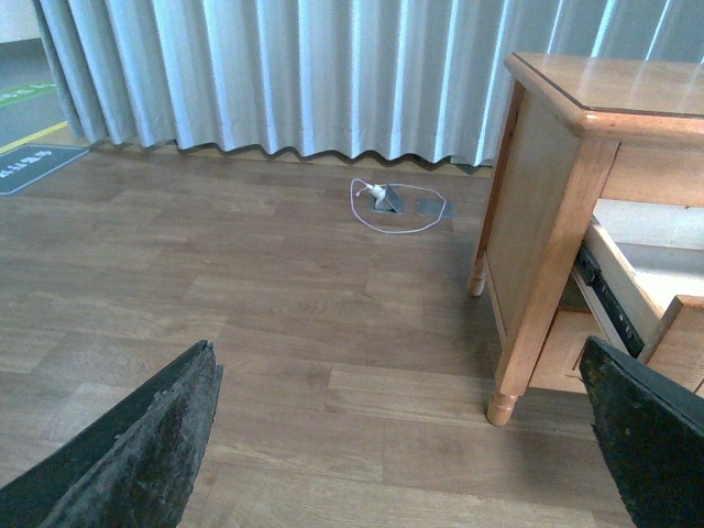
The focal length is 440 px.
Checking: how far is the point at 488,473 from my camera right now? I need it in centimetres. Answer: Approximately 66.1 centimetres.
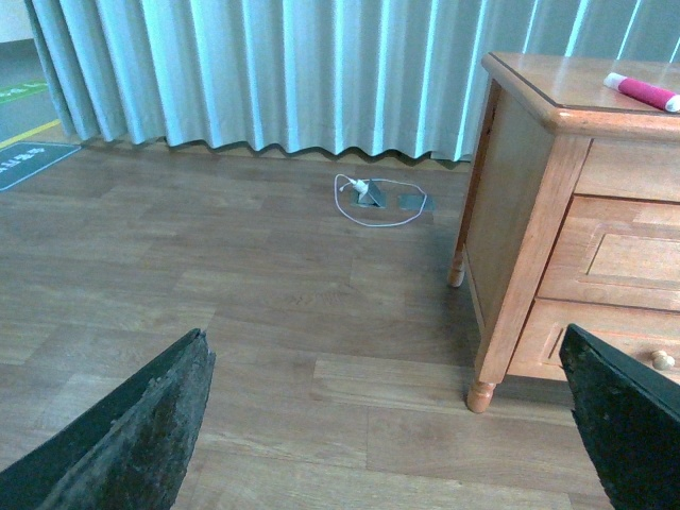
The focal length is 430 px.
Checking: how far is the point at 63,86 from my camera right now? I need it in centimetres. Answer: Approximately 168.5 centimetres.
